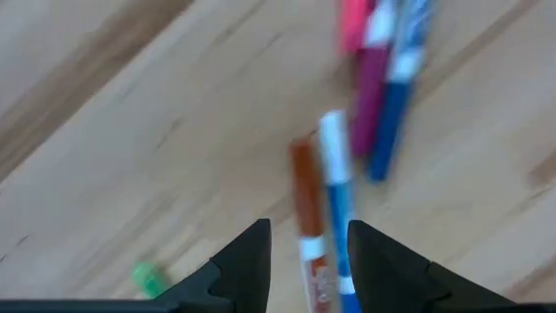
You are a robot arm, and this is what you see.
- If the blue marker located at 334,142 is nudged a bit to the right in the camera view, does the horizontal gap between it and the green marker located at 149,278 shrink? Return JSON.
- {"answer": "no"}
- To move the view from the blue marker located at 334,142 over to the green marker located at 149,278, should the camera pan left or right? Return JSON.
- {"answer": "left"}
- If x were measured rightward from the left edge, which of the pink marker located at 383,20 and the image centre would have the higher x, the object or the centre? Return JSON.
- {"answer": "the object"}
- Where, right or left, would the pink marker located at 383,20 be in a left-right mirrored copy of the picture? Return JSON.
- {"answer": "left"}
